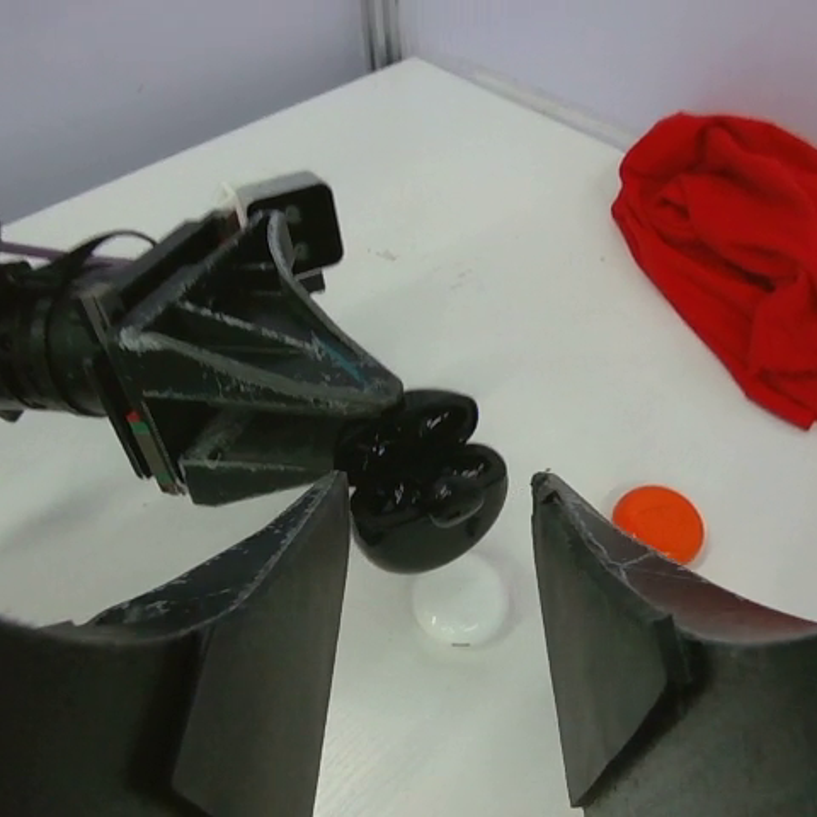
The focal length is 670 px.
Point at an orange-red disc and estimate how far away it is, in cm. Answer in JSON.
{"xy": [656, 514], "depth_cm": 35.8}
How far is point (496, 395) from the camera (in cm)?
43.8
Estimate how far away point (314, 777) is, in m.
0.107
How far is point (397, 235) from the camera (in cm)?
55.2
